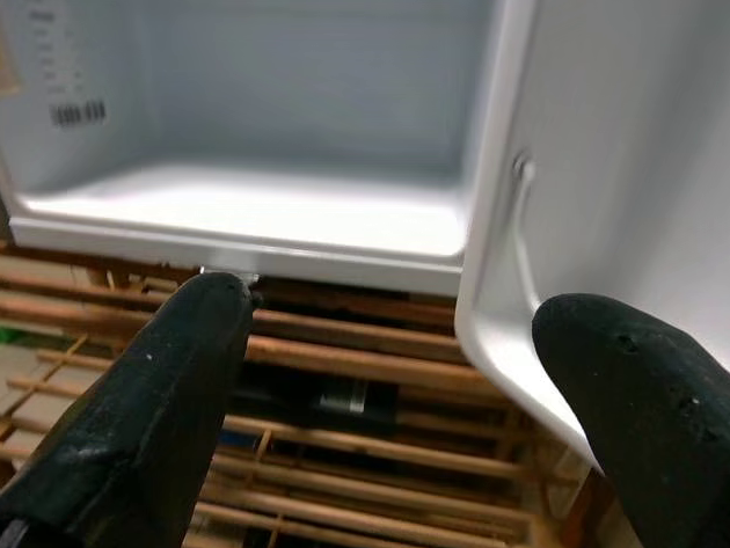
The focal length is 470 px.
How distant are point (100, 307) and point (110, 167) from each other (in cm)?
16.7

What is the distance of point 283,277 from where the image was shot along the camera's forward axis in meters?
0.337

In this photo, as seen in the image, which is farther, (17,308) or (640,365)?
(17,308)

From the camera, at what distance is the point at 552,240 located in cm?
17.0

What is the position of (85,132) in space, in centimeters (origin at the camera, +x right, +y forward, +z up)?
(-24.4, 40.3, 12.3)

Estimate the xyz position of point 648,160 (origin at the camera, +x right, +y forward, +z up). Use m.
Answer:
(0.103, 0.169, 0.041)

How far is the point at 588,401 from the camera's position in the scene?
0.282 ft

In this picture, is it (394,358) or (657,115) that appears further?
(394,358)

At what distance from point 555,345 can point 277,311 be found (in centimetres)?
26.8

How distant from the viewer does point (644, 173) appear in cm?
17.1

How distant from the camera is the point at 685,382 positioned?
64 millimetres

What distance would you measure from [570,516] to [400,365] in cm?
23.2

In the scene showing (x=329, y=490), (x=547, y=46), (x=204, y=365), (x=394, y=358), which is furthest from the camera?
(x=329, y=490)

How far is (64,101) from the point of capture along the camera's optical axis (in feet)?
1.248

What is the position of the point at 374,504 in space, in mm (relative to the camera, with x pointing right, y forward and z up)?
(9, 442, -217)

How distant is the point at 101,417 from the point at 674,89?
0.617 ft

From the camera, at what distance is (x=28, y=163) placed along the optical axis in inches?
14.08

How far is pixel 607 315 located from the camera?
8.2cm

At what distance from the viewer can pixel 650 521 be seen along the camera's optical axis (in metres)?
0.071

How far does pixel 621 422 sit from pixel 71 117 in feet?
1.483

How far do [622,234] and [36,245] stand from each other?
396mm

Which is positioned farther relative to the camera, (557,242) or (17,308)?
(17,308)

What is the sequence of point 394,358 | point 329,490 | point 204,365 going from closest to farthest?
point 204,365
point 394,358
point 329,490
